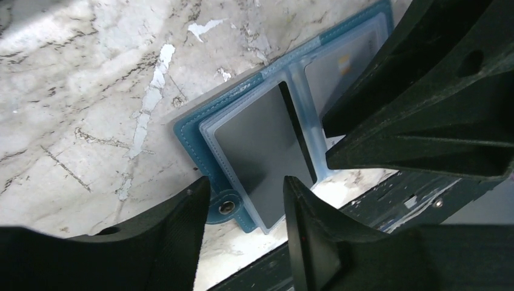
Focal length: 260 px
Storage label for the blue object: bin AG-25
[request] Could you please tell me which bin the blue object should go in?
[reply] Bin AG-25.
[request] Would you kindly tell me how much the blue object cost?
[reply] I'm sorry, but I can't tell its price from the photo.
[request] What is the current distance between the fingertips and the spot at pixel <343, 69>?
[reply] 9.3 centimetres
[request] Along the approach direction, how far is the spot at pixel <260, 154> past the fingertips?
[reply] 2.0 centimetres
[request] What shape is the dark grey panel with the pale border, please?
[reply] Rectangular.
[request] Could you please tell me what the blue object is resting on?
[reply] A marble-patterned surface.
[request] What side-to-side motion aligns the claw with the spot at pixel <260, 154>?
[reply] right by 0.8 centimetres
